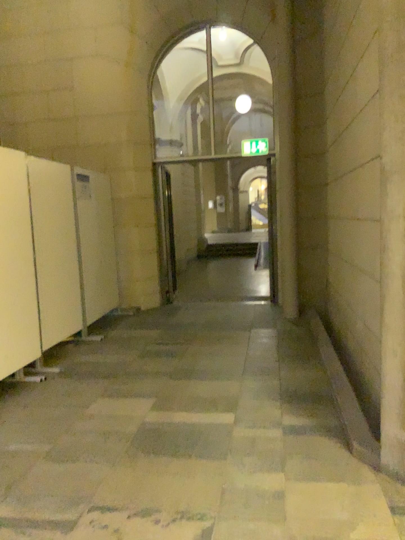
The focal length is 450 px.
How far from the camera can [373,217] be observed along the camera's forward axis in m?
2.66

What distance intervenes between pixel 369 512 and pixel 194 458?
0.92 meters

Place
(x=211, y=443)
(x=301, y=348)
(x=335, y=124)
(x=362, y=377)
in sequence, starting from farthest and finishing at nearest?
(x=301, y=348) > (x=335, y=124) > (x=362, y=377) > (x=211, y=443)

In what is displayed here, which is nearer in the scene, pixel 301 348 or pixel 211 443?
pixel 211 443

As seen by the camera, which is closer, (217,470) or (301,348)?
(217,470)

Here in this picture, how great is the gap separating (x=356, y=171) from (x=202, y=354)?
2149 mm

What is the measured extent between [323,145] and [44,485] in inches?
162

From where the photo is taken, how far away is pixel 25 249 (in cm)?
384

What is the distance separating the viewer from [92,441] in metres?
2.69

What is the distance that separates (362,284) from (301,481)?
1454 mm

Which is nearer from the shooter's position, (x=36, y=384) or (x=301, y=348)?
(x=36, y=384)

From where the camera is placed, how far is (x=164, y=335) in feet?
16.3

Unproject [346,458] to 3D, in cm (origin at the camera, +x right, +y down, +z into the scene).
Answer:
(77, 103, 239)

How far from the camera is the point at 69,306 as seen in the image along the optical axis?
482cm

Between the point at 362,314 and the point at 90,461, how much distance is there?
1.98m

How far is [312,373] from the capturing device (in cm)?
368

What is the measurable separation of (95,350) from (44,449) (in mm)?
1940

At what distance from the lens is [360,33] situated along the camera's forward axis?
124 inches

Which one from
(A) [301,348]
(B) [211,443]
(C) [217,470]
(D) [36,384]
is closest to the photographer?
(C) [217,470]

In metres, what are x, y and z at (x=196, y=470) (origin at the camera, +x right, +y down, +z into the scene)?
(-0.03, 1.07, 2.33)

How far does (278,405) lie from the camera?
10.1 feet

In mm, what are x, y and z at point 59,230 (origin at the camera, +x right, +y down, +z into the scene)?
(-1444, -346, 4559)

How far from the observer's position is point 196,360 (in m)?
4.11
